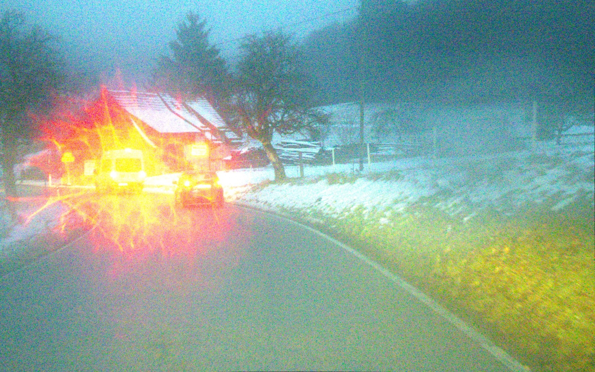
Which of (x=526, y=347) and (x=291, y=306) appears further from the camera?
(x=291, y=306)

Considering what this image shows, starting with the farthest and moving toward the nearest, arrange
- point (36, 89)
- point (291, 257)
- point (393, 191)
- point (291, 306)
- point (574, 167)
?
point (36, 89) > point (393, 191) > point (291, 257) > point (574, 167) > point (291, 306)

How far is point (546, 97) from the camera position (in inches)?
752

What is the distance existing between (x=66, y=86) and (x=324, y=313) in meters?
55.1

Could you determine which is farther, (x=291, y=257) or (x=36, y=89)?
(x=36, y=89)

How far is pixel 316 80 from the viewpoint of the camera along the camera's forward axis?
1857 inches

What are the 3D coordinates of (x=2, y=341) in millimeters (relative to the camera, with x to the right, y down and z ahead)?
(-2548, 1375, 9214)

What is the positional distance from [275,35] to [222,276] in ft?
112

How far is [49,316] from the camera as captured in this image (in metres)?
11.0

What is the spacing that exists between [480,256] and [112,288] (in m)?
4.54

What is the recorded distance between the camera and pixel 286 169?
162 feet

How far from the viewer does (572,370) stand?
24.8 ft

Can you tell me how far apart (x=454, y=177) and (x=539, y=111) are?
3031 millimetres

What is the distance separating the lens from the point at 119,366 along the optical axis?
26.8 feet

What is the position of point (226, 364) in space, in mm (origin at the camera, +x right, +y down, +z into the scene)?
(-533, 1389, 8147)

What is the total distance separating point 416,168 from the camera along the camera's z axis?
29261 millimetres

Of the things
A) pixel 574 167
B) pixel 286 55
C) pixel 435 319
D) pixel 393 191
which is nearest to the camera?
pixel 435 319

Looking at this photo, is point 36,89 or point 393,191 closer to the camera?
point 393,191

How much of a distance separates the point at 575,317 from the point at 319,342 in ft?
7.01

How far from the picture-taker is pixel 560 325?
8619 millimetres

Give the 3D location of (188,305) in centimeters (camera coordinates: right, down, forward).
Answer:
(-116, 133, 1156)

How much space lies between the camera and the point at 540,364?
26.4ft

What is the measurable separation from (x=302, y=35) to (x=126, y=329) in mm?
39616
